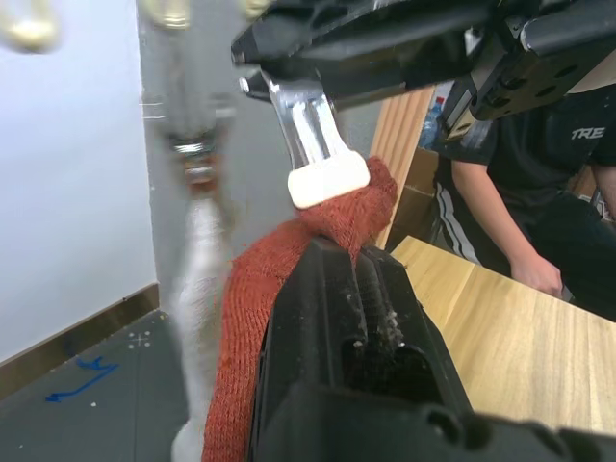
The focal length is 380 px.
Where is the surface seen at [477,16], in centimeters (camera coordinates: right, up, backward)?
(4.3, 5.5, -9.5)

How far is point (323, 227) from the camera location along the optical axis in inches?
3.53

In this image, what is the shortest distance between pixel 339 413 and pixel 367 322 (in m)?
0.02

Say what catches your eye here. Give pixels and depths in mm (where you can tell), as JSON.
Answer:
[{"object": "grey sock", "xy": [197, 279]}, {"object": "seated person", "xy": [520, 184], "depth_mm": 876}, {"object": "clip", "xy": [313, 144], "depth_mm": 101}]

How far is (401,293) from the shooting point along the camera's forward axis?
0.07 metres

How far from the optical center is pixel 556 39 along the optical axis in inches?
3.39

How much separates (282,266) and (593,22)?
0.09 m

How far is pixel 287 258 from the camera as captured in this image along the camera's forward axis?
0.308 feet

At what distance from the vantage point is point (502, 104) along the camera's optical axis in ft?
0.38

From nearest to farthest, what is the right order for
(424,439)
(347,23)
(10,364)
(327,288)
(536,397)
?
(424,439) → (327,288) → (347,23) → (536,397) → (10,364)

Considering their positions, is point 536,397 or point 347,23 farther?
point 536,397

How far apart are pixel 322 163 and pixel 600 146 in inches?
39.33

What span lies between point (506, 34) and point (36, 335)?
971 millimetres

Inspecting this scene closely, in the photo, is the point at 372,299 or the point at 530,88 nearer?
the point at 372,299

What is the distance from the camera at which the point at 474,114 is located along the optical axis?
12.6cm

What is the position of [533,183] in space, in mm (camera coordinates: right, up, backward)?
(518, 112, -870)

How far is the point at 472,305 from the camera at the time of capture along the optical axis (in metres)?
0.47

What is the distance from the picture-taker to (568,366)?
390mm
